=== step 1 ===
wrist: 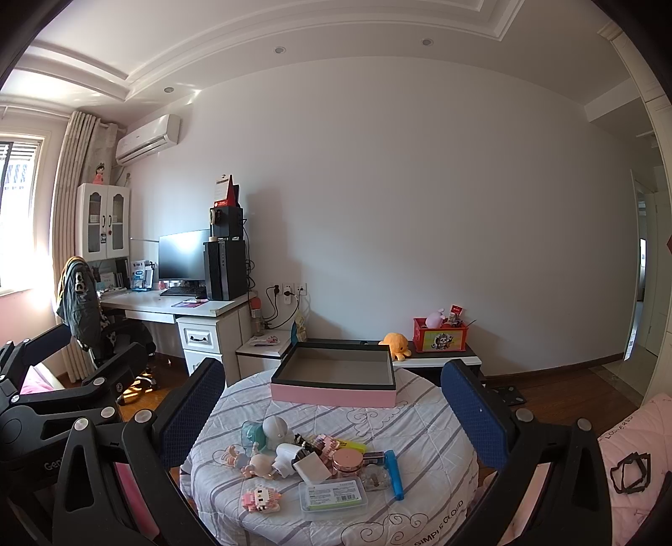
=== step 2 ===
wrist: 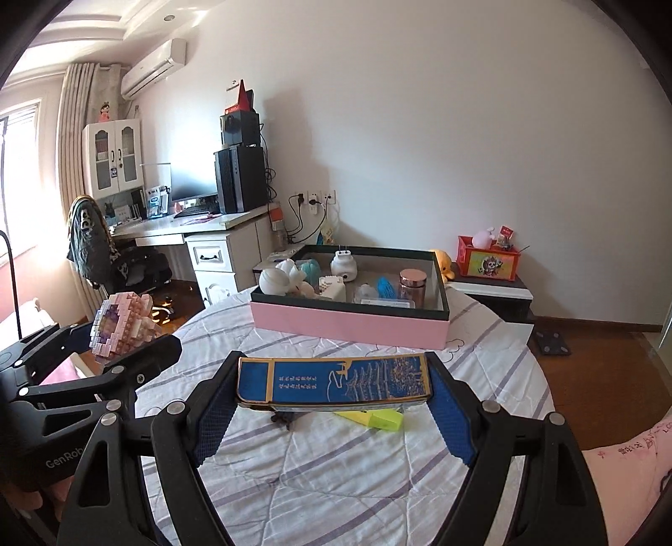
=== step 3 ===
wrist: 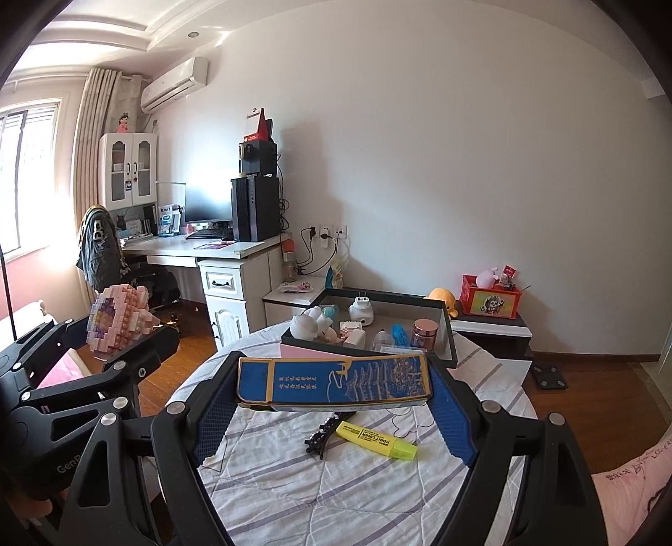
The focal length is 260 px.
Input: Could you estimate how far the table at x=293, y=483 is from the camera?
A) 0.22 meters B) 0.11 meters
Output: A) 0.22 meters
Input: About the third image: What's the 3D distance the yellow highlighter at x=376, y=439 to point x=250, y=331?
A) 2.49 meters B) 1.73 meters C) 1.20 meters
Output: C) 1.20 meters
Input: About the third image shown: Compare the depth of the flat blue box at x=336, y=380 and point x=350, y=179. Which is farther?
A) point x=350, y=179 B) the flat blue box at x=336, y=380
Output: A) point x=350, y=179
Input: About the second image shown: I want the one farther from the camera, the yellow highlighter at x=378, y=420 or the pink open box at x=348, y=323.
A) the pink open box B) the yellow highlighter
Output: A) the pink open box
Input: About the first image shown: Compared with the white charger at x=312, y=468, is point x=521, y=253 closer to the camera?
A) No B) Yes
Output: A) No
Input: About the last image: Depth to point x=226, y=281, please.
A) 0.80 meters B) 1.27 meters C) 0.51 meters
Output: B) 1.27 meters
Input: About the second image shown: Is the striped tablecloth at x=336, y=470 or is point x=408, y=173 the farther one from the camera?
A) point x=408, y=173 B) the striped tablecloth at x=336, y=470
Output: A) point x=408, y=173
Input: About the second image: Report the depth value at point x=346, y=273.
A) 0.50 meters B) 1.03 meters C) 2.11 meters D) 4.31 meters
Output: A) 0.50 meters
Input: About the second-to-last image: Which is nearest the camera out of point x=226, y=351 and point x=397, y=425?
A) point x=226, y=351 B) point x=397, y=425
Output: B) point x=397, y=425
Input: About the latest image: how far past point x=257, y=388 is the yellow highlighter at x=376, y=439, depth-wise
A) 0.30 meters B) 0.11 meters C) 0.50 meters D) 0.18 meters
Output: D) 0.18 meters
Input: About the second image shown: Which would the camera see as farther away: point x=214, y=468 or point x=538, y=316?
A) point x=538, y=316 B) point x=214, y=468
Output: A) point x=538, y=316
